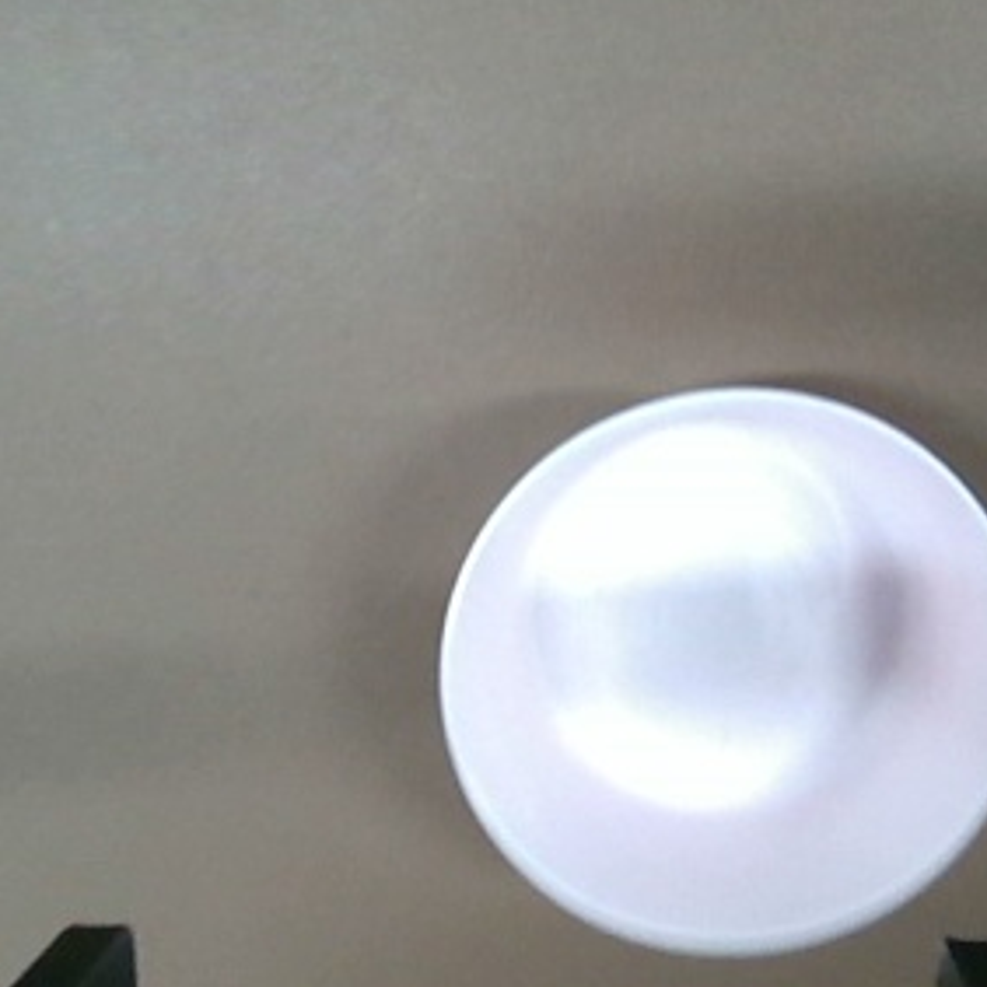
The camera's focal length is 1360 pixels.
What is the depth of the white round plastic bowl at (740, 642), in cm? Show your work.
Physical span ≈ 11.5 cm
Edge pixels: (736, 390), (736, 953)
Apparent span = 953 - 390 = 563 px
Distance = focal length × physical span / apparent span = 1360 × 11.5 / 563 = 27.8 cm
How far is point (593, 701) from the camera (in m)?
0.30
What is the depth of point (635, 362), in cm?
29.7
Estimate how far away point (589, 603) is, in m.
0.30
